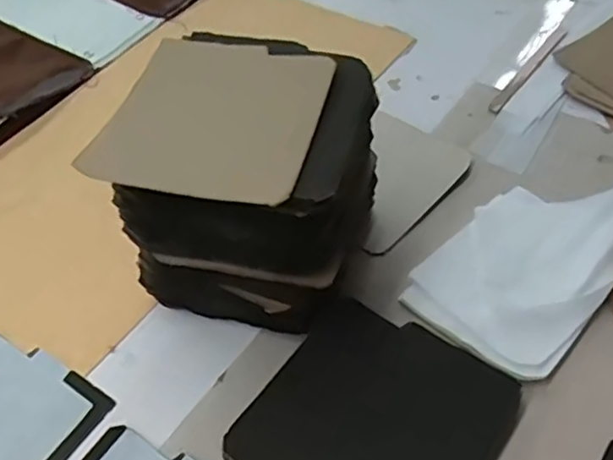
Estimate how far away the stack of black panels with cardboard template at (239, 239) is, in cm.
43.7
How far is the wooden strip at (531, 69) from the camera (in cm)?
60.5
